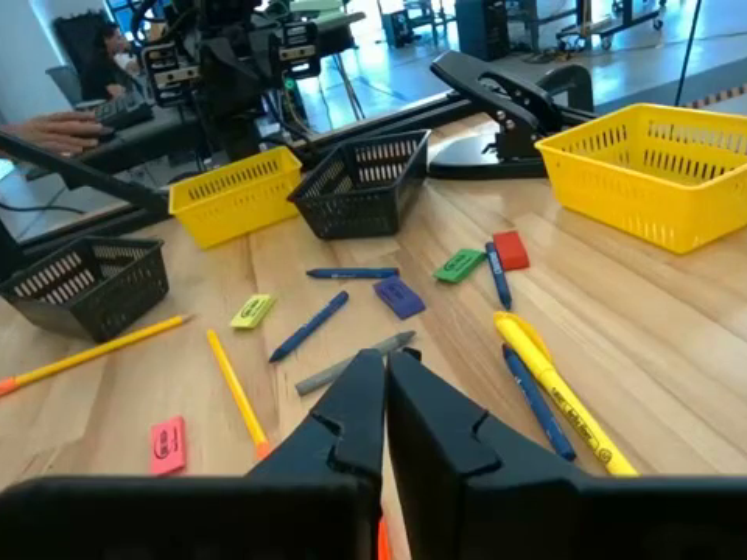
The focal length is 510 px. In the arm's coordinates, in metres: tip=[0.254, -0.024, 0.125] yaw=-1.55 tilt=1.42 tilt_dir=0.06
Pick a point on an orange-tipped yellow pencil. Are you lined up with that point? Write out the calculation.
Orange-tipped yellow pencil: at (7, 386)
Spot straight below the gripper: below the image
Offset right in the image ≈ -0.341 m
Offset up in the image ≈ 0.244 m
Image right, in the arm's axes = (cos(yaw), sin(yaw)) = (cos(-1.55), sin(-1.55)) = (0.021, -1.000)
Image up, in the arm's axes = (-sin(yaw), cos(yaw)) = (1.000, 0.021)
Move = offset right × image right + offset up × image up = -0.341 × (0.021, -1.000) + 0.244 × (1.000, 0.021) = (0.237, 0.346) m
Goal = tip + move = (0.254, -0.024) + (0.237, 0.346) = (0.491, 0.322) m
Length of the move = √(0.237² + 0.346²) = 0.419 m
Lined up (within 0.02 m)? 0.419 ≥ 0.02, so no
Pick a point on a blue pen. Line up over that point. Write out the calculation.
Blue pen: at (290, 344)
Spot straight below the gripper: below the image
Offset right in the image ≈ -0.085 m
Offset up in the image ≈ 0.215 m
Image right, in the arm's axes = (cos(yaw), sin(yaw)) = (cos(-1.55), sin(-1.55)) = (0.021, -1.000)
Image up, in the arm's axes = (-sin(yaw), cos(yaw)) = (1.000, 0.021)
Move = offset right × image right + offset up × image up = -0.085 × (0.021, -1.000) + 0.215 × (1.000, 0.021) = (0.213, 0.090) m
Goal = tip + move = (0.254, -0.024) + (0.213, 0.090) = (0.467, 0.066) m
Length of the move = √(0.213² + 0.090²) = 0.231 m
Lined up to begin with (within 0.02 m)? 0.231 ≥ 0.02, so no
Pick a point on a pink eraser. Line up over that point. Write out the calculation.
Pink eraser: at (168, 430)
Spot straight below the gripper: below the image
Offset right in the image ≈ -0.162 m
Offset up in the image ≈ 0.152 m
Image right, in the arm's axes = (cos(yaw), sin(yaw)) = (cos(-1.55), sin(-1.55)) = (0.021, -1.000)
Image up, in the arm's axes = (-sin(yaw), cos(yaw)) = (1.000, 0.021)
Move = offset right × image right + offset up × image up = -0.162 × (0.021, -1.000) + 0.152 × (1.000, 0.021) = (0.149, 0.165) m
Goal = tip + move = (0.254, -0.024) + (0.149, 0.165) = (0.403, 0.141) m
Length of the move = √(0.149² + 0.165²) = 0.222 m
Lined up to begin with (within 0.02 m)? 0.222 ≥ 0.02, so no
